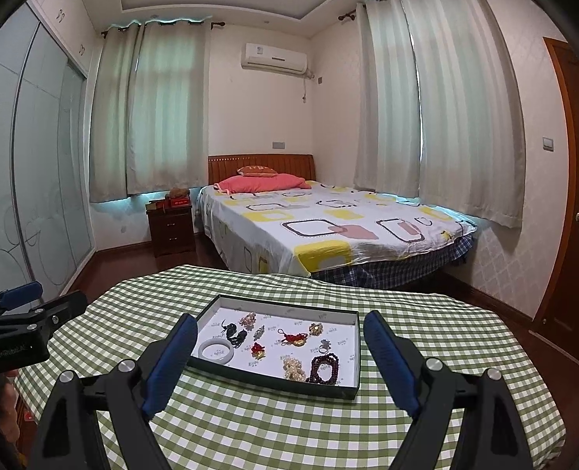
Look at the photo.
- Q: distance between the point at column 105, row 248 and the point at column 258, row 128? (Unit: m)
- They're about 2.29 m apart.
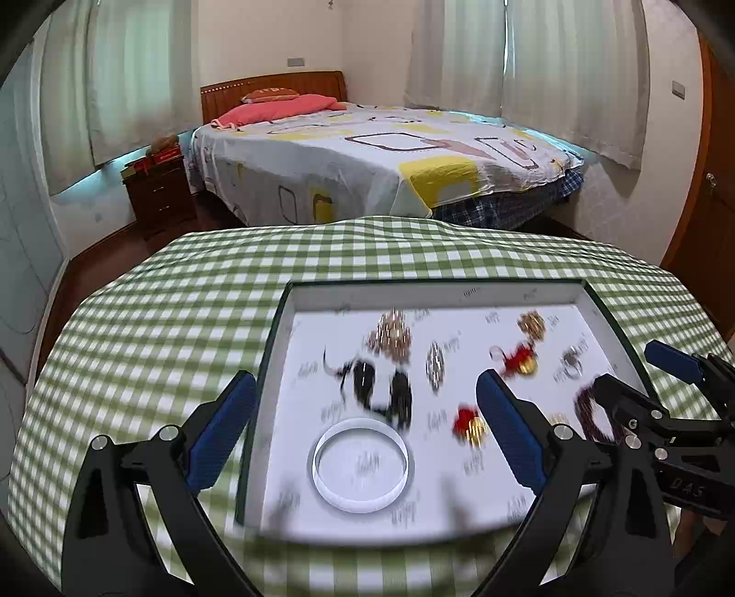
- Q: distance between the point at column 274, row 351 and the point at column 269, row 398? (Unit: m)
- They're about 0.04 m apart.
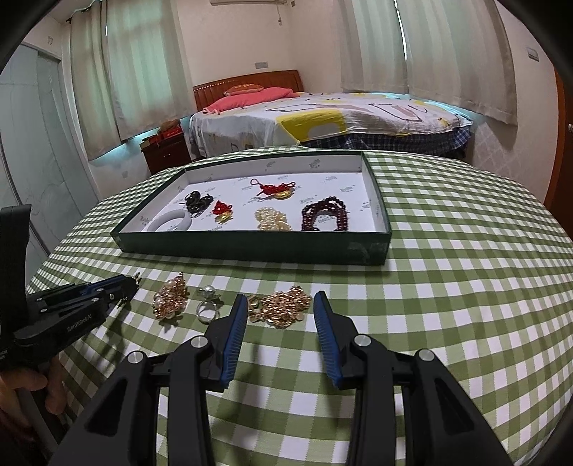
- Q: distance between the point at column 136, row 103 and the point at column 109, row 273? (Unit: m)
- They're about 2.39 m apart.
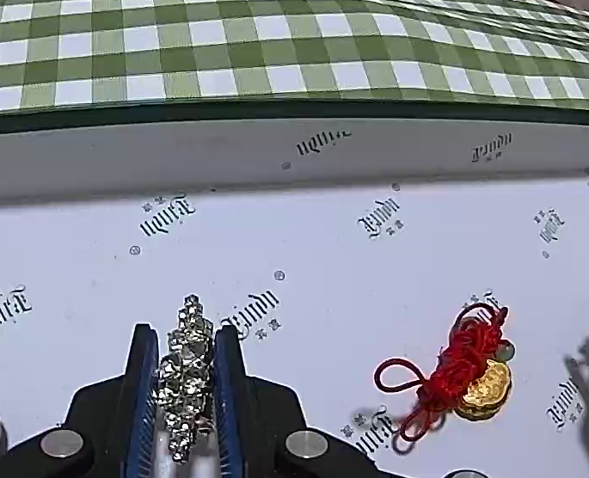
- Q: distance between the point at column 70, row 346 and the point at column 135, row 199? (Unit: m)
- They're about 0.05 m apart.
